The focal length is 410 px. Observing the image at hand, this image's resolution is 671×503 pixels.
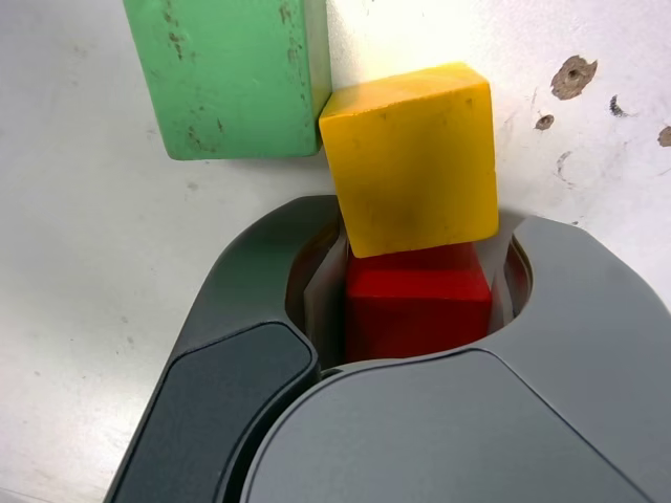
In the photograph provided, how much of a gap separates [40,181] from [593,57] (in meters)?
0.19

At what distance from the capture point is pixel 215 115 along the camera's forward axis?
0.326 ft

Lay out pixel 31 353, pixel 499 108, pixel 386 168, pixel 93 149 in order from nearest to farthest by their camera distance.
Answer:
pixel 386 168 < pixel 499 108 < pixel 93 149 < pixel 31 353

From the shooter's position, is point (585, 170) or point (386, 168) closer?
point (386, 168)

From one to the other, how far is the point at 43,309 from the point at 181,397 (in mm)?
172

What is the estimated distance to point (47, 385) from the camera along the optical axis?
8.92 inches

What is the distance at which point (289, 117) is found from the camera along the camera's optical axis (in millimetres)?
97

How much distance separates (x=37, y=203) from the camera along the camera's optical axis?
0.16 meters

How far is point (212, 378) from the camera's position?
0.225ft

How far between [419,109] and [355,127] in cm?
1.5

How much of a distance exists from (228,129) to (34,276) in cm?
14.3

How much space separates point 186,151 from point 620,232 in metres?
0.14

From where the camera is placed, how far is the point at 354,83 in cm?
12.1

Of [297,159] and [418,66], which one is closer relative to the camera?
[418,66]

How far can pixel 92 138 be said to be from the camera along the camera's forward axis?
14.6 cm

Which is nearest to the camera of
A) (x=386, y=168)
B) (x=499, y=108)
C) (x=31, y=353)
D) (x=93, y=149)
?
(x=386, y=168)

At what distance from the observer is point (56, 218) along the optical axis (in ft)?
0.54

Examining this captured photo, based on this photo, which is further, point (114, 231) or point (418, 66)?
point (114, 231)

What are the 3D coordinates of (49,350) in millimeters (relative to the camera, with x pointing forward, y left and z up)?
(210, 147, -51)

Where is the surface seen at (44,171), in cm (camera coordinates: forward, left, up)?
(15.5, 11.0, 3.1)

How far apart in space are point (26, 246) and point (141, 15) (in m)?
0.13

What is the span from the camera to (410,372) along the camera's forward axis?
0.06m

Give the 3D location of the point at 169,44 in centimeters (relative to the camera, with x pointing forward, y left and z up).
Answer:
(9.2, 3.7, 4.7)
